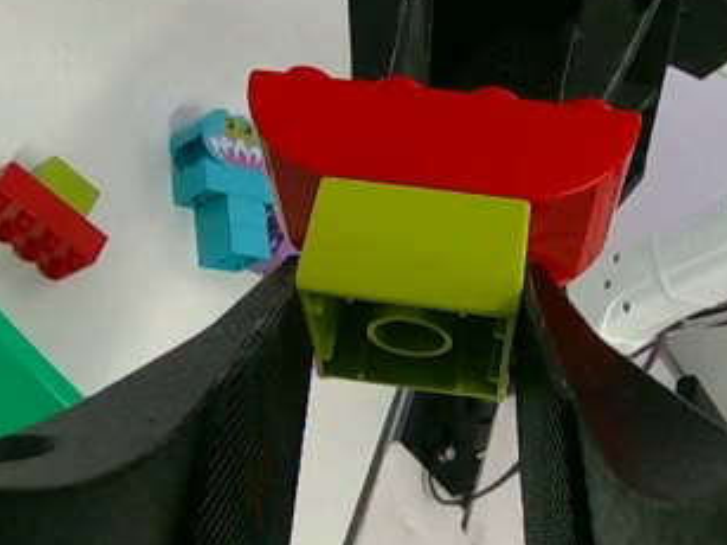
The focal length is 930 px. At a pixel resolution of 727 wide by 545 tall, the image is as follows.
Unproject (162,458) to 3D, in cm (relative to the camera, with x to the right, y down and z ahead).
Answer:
(-1.5, 1.4, 7.6)

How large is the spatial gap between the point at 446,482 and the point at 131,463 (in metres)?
0.650

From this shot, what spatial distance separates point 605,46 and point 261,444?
0.122 meters

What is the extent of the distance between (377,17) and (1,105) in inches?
14.71

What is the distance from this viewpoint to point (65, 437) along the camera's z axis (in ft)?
0.276

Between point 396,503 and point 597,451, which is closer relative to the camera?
point 597,451

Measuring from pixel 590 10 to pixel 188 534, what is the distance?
0.478 feet

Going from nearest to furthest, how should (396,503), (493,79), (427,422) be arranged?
(493,79) < (396,503) < (427,422)

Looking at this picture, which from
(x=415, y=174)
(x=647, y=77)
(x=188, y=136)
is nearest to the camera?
(x=415, y=174)

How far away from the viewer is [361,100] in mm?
144

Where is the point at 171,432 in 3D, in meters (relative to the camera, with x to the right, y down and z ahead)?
(-0.016, 0.013, 0.083)

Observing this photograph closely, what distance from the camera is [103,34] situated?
1.914 ft

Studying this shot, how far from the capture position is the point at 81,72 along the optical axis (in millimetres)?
562

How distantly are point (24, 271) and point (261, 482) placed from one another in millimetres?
423

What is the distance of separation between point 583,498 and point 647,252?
551 mm

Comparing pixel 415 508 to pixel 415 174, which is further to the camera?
pixel 415 508

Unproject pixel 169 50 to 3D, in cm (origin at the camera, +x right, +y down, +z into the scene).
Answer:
(-13.0, -14.9, 62.4)

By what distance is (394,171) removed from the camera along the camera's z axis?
0.139 meters

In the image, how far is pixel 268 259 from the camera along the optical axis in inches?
23.95

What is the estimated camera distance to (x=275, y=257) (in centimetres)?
61.2

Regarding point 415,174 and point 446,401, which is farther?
point 446,401

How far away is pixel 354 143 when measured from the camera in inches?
5.57

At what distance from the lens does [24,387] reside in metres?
0.405
